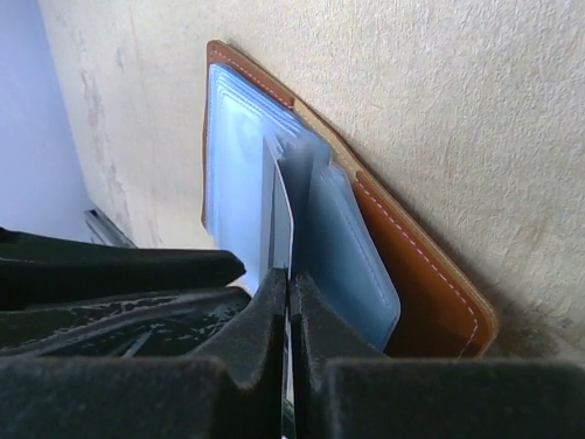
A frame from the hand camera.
Question: how far away is the point at <335, 306> from the point at <545, 105>
(A) 76 mm
(B) 154 mm
Answer: (A)

Question: Camera-to-point at <203, 69> range?
(A) 219 mm
(B) 459 mm
Answer: (A)

Question: Find the depth of the point at <576, 262>.
(A) 44 mm
(B) 93 mm
Answer: (B)

Question: Next: depth of the point at <335, 306> minus depth of the point at <545, 105>.
(A) 45 mm
(B) 138 mm
(C) 79 mm
(D) 26 mm
Answer: (A)

